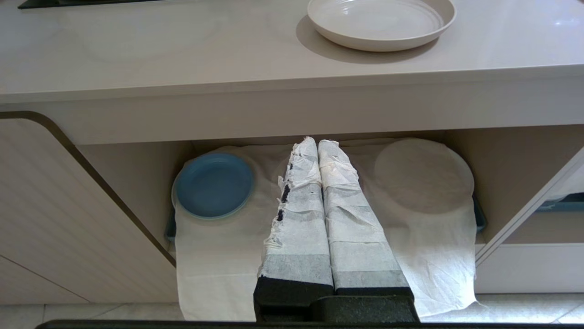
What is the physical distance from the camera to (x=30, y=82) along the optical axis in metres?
0.383

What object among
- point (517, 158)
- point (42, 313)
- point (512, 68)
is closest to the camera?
point (512, 68)

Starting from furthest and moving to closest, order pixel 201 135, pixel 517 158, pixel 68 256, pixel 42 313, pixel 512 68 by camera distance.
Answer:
pixel 42 313 → pixel 68 256 → pixel 517 158 → pixel 201 135 → pixel 512 68

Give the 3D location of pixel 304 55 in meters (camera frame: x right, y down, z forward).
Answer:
(0.014, -0.145, 0.385)

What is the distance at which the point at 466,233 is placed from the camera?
2.349ft

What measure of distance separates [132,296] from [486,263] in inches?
42.84

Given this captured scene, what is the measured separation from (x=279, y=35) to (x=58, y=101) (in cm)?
30.7

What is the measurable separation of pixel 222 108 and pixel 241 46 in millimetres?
96

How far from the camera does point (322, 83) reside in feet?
1.168

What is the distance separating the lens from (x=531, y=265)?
0.819 meters

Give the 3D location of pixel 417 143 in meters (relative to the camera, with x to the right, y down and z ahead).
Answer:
(0.356, -0.071, 0.853)

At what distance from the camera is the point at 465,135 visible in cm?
81.0

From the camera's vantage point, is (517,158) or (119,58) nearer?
(119,58)

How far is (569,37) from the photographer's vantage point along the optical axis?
387 millimetres

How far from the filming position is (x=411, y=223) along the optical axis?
0.716 meters

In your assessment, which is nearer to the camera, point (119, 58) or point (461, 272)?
point (119, 58)

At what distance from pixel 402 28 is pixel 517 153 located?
0.403 meters

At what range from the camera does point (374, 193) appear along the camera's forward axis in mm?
762

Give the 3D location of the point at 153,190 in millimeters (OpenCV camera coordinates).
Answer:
(-322, 51, 678)

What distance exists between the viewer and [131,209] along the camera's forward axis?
58.9 centimetres

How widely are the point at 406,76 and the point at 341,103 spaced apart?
82 millimetres

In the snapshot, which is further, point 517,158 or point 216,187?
point 216,187

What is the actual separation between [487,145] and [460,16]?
0.392m
